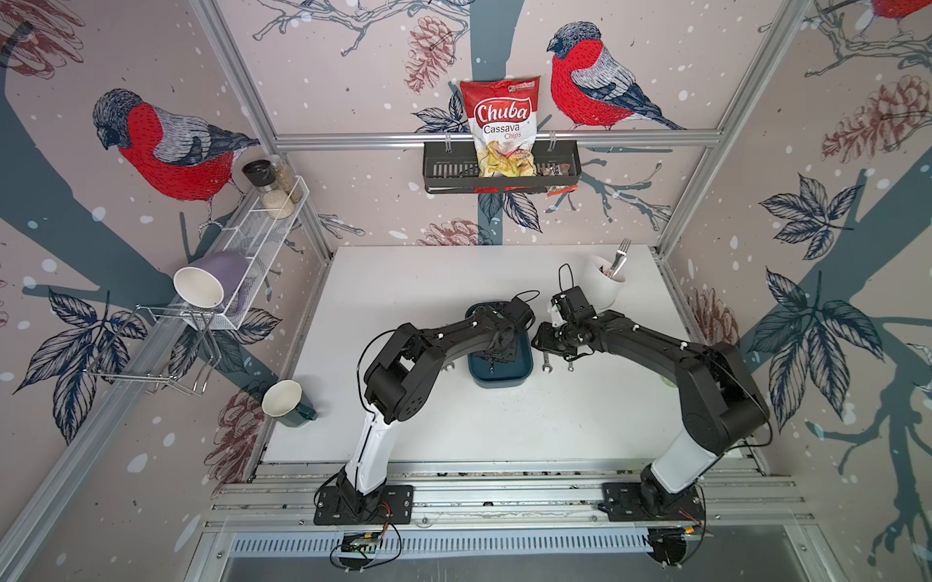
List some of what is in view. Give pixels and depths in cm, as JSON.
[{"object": "black lid spice jar", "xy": [276, 205], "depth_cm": 84.6}, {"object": "purple mug white inside", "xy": [223, 269], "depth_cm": 68.1}, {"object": "silver fork", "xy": [621, 254], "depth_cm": 105.4}, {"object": "small circuit board", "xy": [367, 542], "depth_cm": 70.8}]
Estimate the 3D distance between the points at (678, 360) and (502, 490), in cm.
50.1
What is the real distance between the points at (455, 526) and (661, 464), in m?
0.427
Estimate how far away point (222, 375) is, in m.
0.794
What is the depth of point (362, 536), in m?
0.724
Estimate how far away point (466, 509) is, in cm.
74.8
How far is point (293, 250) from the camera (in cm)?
109.4
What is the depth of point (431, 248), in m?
1.270
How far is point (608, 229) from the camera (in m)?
1.236
